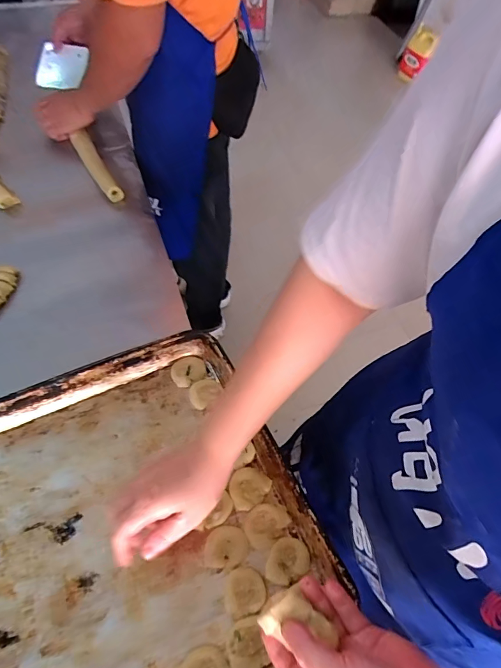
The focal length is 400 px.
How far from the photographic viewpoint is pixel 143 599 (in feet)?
1.35

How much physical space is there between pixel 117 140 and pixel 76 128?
0.09 m

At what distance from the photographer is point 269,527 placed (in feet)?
1.49

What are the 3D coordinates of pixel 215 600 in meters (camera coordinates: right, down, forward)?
(-0.037, 0.285, 0.413)

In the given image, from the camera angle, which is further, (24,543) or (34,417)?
(34,417)

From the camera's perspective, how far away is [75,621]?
0.40 m

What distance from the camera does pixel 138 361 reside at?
555mm

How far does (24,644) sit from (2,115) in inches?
43.08

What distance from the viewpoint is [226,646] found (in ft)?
1.27

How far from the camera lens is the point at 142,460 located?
0.50 meters

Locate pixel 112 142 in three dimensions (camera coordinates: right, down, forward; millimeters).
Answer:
(-318, -439, 976)

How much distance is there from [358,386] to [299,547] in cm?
20.1

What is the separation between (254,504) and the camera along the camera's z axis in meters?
0.47

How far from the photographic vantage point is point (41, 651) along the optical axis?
38.6 centimetres

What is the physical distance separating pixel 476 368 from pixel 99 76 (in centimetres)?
82.8

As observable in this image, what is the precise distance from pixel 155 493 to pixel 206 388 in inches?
7.63

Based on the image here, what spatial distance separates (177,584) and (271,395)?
0.768ft

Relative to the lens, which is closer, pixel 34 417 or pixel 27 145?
pixel 34 417

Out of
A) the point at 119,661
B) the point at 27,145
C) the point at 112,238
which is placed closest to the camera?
the point at 119,661

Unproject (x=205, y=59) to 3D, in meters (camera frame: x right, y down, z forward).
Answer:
(-0.083, -0.508, 0.791)

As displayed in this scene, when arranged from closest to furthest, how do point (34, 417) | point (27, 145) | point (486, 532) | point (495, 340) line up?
1. point (495, 340)
2. point (486, 532)
3. point (34, 417)
4. point (27, 145)

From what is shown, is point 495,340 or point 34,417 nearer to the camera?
point 495,340

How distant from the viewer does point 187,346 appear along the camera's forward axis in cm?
57.7
